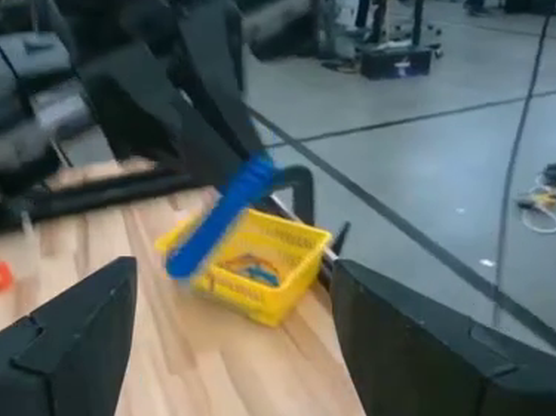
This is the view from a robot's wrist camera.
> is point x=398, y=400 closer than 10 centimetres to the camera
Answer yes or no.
Yes.
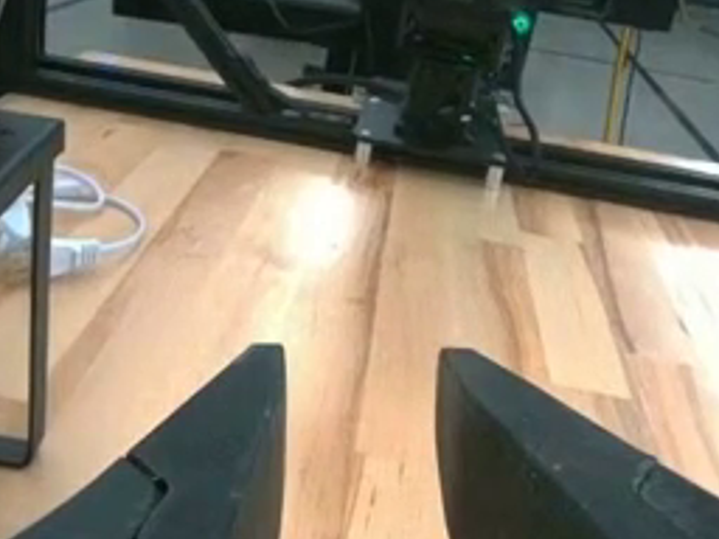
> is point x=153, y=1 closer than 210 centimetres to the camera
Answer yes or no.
Yes.
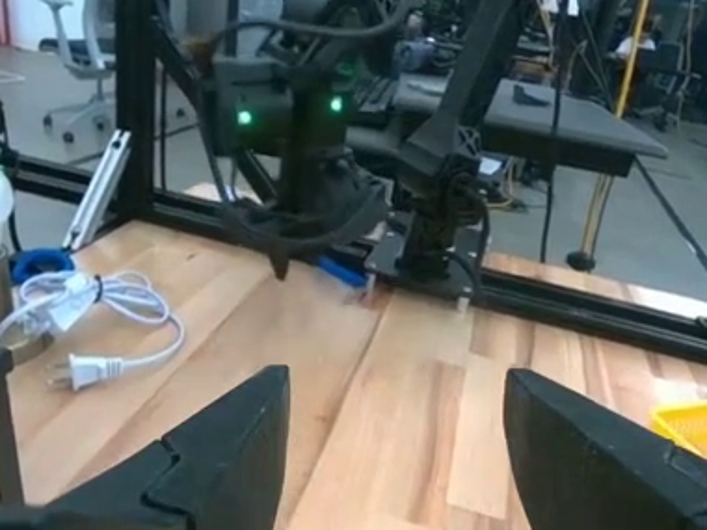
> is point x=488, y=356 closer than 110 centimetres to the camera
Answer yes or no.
Yes.
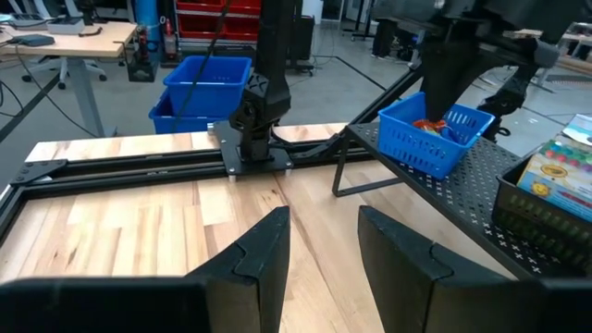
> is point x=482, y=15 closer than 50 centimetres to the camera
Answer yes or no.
Yes.
